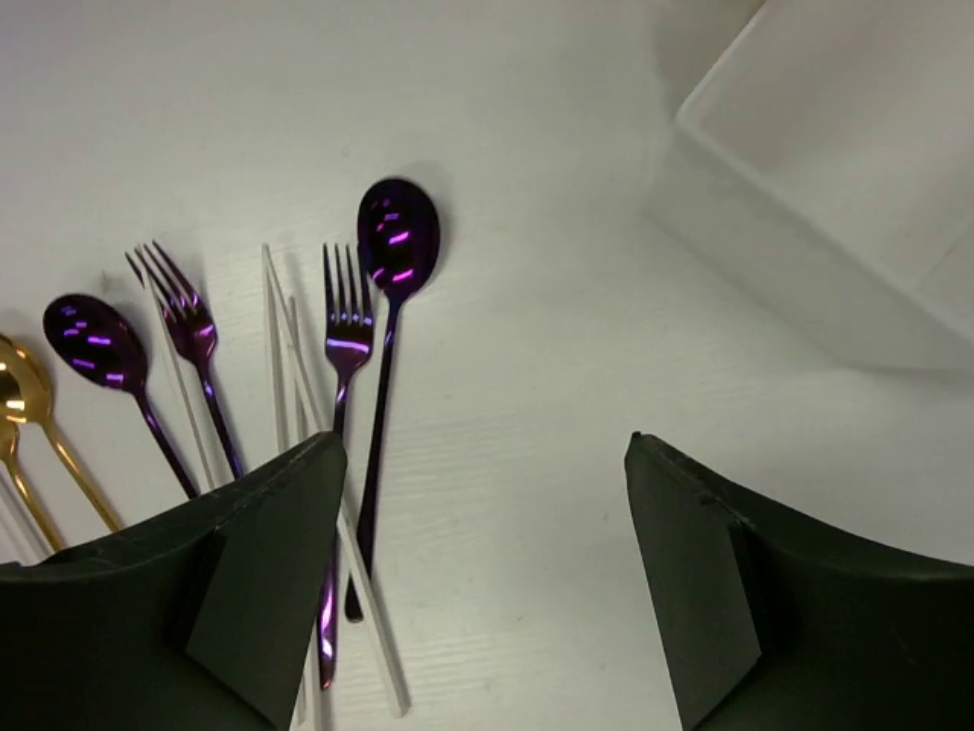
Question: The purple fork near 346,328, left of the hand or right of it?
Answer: left

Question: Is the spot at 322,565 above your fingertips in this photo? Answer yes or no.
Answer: no

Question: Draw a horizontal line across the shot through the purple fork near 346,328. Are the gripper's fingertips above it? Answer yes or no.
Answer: no

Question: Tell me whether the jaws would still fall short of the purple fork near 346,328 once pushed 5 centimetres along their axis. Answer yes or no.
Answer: yes

